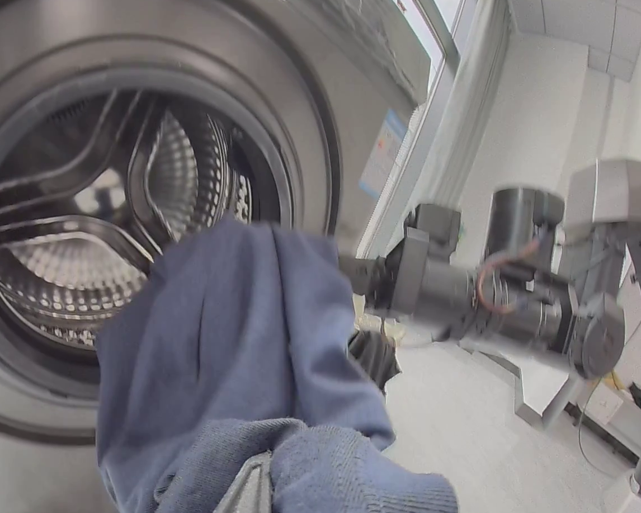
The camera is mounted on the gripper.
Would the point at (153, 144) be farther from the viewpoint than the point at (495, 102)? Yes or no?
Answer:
No
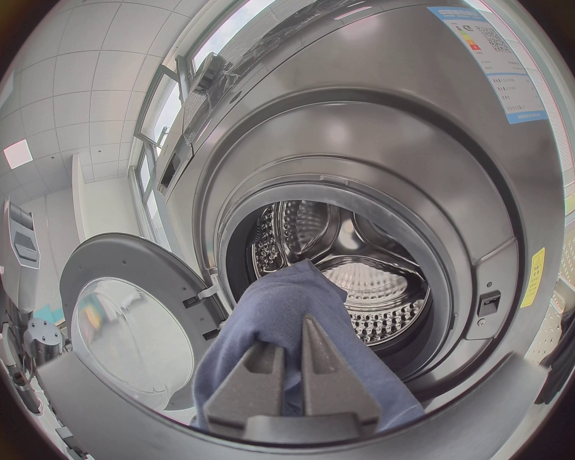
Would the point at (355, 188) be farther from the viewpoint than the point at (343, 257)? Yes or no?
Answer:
No
